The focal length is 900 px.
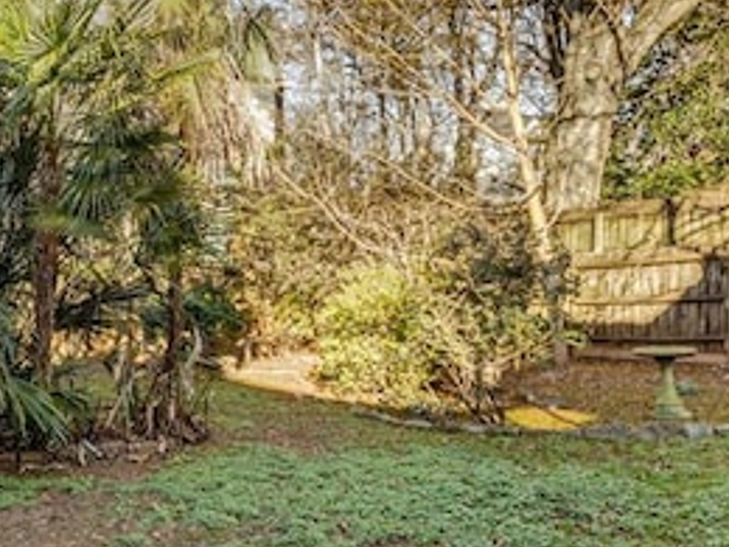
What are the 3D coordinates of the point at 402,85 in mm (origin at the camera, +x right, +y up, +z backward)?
(409, 2311, -11282)

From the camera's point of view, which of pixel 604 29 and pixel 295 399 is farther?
pixel 604 29

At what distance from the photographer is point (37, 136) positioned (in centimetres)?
539

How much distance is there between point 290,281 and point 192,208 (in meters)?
4.57

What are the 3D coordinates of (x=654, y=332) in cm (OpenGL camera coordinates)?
(302, -60, -1082)

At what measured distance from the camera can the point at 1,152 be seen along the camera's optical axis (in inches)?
210

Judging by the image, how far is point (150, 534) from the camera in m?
4.32

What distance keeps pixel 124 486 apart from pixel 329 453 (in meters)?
1.63

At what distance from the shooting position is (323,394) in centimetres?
912

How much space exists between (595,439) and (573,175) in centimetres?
475

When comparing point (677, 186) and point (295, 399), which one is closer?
point (295, 399)

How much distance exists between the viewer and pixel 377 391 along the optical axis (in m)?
8.47

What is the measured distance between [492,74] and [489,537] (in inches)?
310

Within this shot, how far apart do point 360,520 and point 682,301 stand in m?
6.88

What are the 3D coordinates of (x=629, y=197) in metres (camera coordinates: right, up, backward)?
(3.12, 0.97, -12.06)

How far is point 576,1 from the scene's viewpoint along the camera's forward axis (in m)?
11.1

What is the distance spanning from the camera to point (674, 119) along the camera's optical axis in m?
11.8

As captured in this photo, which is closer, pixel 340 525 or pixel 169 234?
pixel 340 525

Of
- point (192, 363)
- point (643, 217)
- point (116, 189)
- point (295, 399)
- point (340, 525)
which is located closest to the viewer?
point (340, 525)

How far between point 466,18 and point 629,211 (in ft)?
9.36

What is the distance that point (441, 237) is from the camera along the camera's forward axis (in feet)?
28.0

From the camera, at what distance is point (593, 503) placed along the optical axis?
16.7ft

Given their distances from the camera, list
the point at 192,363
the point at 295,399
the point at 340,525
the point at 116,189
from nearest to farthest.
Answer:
the point at 340,525, the point at 116,189, the point at 192,363, the point at 295,399
